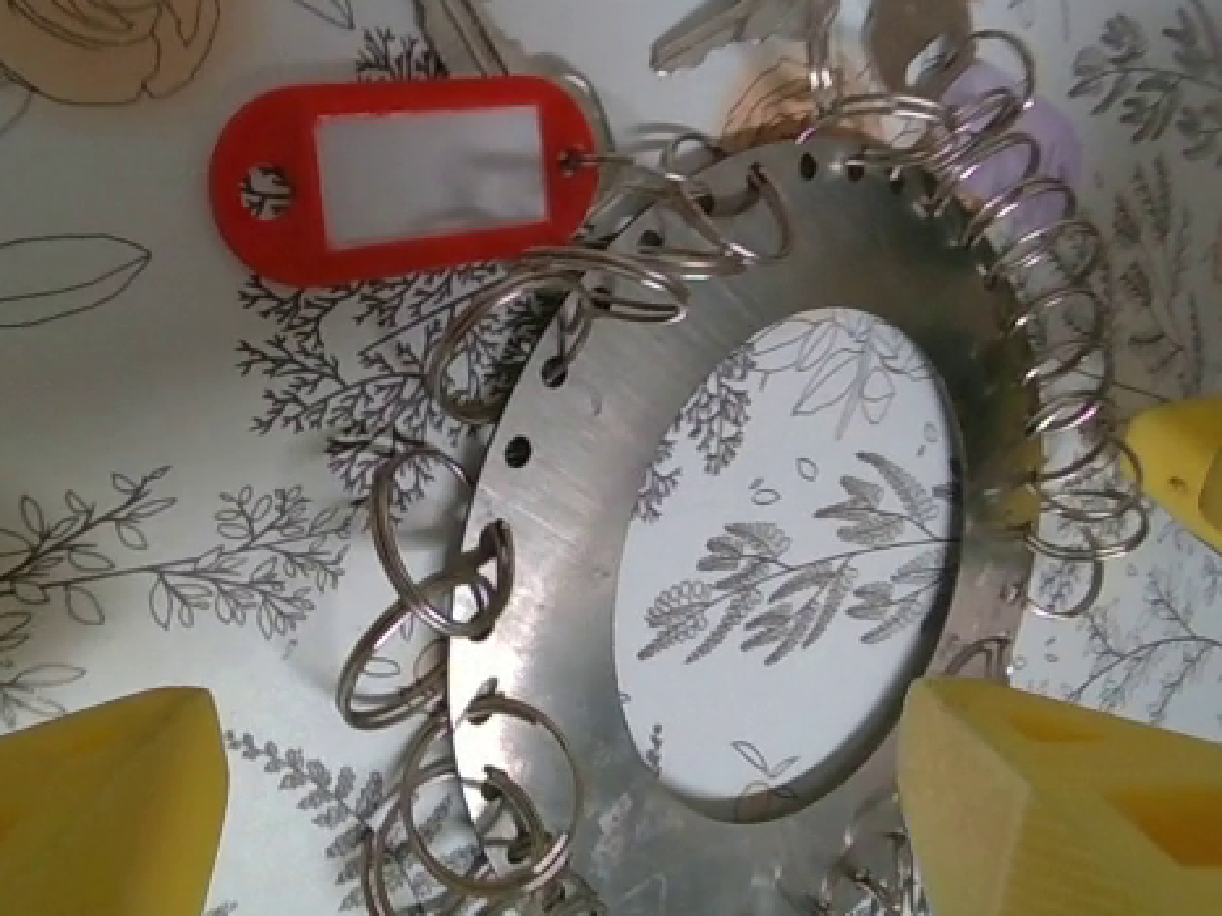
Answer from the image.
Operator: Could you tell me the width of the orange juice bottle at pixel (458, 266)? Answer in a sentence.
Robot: I don't see the orange juice bottle anywhere in the frame.
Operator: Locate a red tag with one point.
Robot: (391, 179)
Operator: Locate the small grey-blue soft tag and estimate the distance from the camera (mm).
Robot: I can't find the small grey-blue soft tag in this picture.
